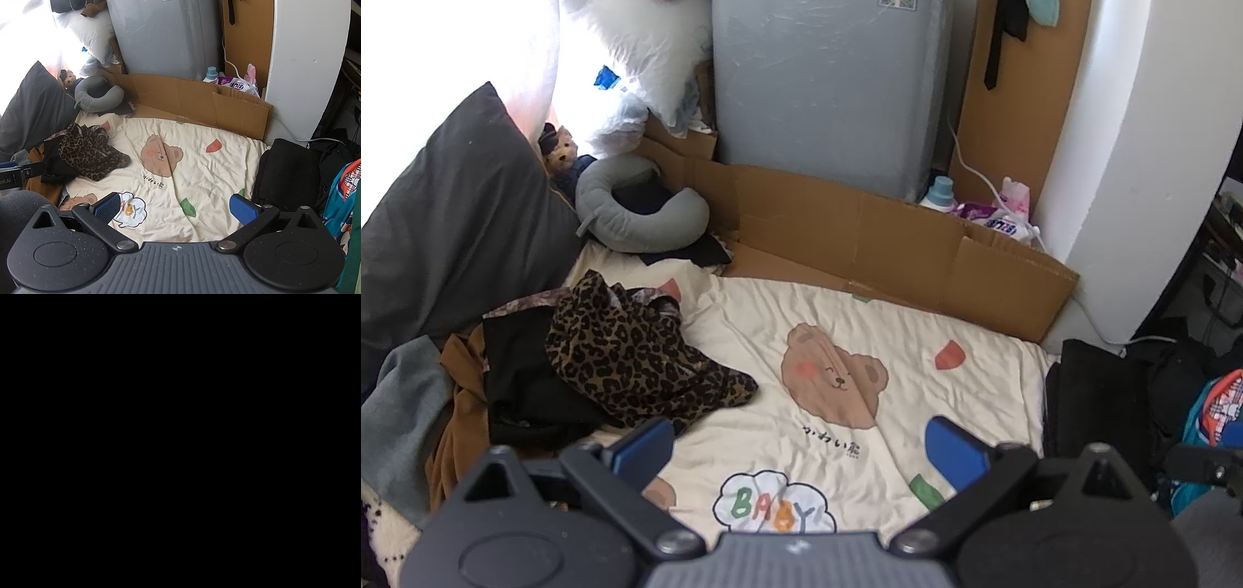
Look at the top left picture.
Now find how far the sheet at <203, 168> is from the folded black garment at <284, 172>. (in inches) No need to be exact. Answer in a sentence.
The real-world distance between the folded black garment at <284, 172> and the sheet at <203, 168> is approximately 13 in.
How far is the folded black garment at <284, 172> from where the picture was taken (inches)? No need to be exact. Answer in a sentence.
From the lens, the folded black garment at <284, 172> is about 22 in away.
Depth reading at the leopard-print garment at <89, 154> (inches)? No need to be exact. Answer in a sentence.
The camera depth at the leopard-print garment at <89, 154> is 27 in.
Roughly how far is the point at <37, 146> from the leopard-print garment at <89, 154> in the actual scene (inches)? No need to be exact. Answer in a sentence.
The 3D distance between the point at <37, 146> and the leopard-print garment at <89, 154> comes to 16 in.
